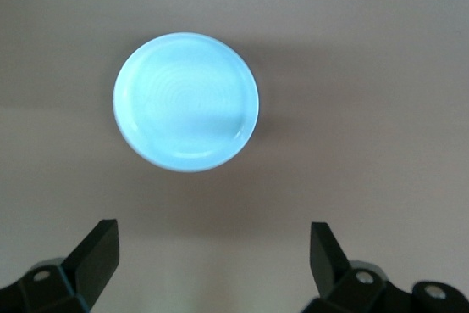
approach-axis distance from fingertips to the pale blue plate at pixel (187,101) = 28.0 centimeters
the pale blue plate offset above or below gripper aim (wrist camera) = up 4.0 centimeters
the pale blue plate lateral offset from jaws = left 5.5 centimeters
